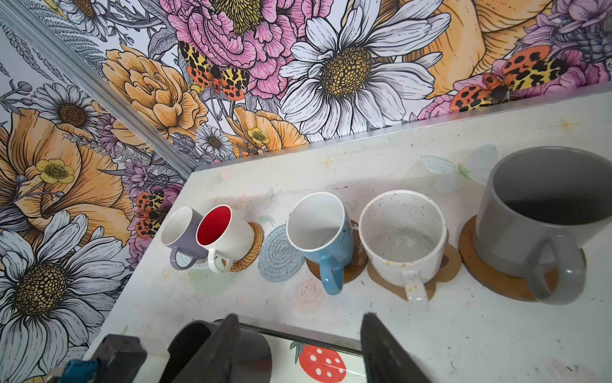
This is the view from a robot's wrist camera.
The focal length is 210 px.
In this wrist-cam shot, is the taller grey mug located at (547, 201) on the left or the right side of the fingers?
Right for the taller grey mug located at (547, 201).
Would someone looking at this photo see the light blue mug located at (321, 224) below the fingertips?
No.
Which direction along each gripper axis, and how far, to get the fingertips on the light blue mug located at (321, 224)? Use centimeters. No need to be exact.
In the end effector's own frame, reaching the light blue mug located at (321, 224) takes a move of 4 centimeters to the right, 9 centimeters down and 22 centimeters forward.
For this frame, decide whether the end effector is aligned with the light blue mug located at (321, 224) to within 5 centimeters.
no
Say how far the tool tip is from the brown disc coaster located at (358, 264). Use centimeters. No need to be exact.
About 26 centimeters straight-line.
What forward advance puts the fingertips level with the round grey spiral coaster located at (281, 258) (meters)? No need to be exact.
0.25 meters.
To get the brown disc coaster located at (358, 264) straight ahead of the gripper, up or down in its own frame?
For pointing at the brown disc coaster located at (358, 264), the required vertical shift in the gripper's frame is down.
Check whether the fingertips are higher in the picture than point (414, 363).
Yes.
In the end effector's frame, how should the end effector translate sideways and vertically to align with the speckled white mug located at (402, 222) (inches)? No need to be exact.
To line the gripper up with the speckled white mug located at (402, 222) in its own frame, it should move 6 inches to the right and 3 inches down.
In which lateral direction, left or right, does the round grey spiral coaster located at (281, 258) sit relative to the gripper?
The round grey spiral coaster located at (281, 258)? left.
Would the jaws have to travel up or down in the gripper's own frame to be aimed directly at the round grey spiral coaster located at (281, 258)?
To aim directly at the round grey spiral coaster located at (281, 258), the end effector must shift, in its own frame, down.
